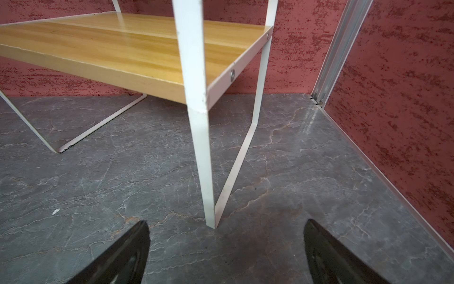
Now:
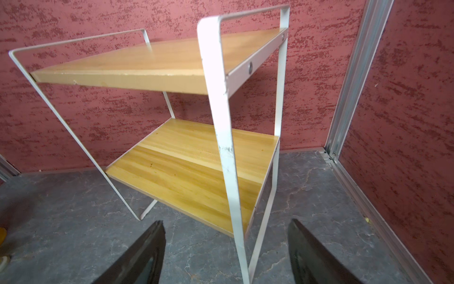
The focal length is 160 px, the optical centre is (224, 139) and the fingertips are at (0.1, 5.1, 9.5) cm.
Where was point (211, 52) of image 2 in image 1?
out of view
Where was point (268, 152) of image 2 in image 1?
[255, 33]
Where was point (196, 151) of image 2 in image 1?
[143, 27]
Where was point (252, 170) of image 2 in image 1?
[229, 40]
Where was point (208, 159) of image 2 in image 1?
[161, 32]
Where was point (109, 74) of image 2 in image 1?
out of view
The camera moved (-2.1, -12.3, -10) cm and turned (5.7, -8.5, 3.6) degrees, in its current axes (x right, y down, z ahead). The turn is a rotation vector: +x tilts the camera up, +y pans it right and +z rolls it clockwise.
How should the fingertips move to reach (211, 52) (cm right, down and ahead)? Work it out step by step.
Same point in image 1: out of view, so can't triangulate
Estimated depth ≈ 8.3 cm
Right of the camera ≈ -0.7 cm
Down from the camera ≈ -4.2 cm
From the fingertips = (right, down, depth) − fingertips = (-0.7, -4.2, 8.3) − (0.1, 5.1, 9.5) = (-0.8, -9.3, -1.2) cm
Would closing now pinch that exact spot? no
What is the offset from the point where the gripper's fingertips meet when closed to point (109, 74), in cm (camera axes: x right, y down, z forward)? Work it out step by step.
Same point in image 1: out of view, so can't triangulate
Estimated depth ≈ 13.4 cm
Right of the camera ≈ -9.7 cm
Down from the camera ≈ -5.1 cm
From the fingertips = (right, down, depth) − fingertips = (-9.7, -5.1, 13.4) − (0.1, 5.1, 9.5) = (-9.8, -10.2, 3.9) cm
Would closing now pinch that exact spot? no
